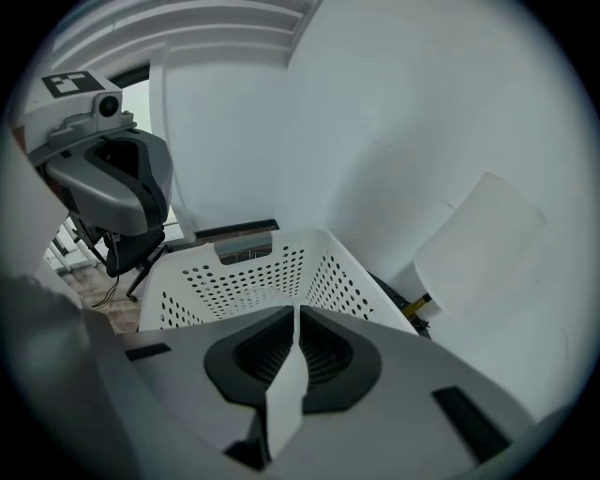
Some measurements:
**Please report the distance between the lens and the spot at column 183, row 238.
(A) 465.2 cm
(B) 143.7 cm
(C) 837.1 cm
(D) 258.5 cm**
B

**What's the camera depth reading for the spot at column 292, row 109?
(A) 33.2 cm
(B) 75.3 cm
(C) 50.0 cm
(D) 22.1 cm**
B

**Along the viewing direction, how far away is the spot at column 278, row 145?
(A) 229.1 cm
(B) 110.4 cm**
B

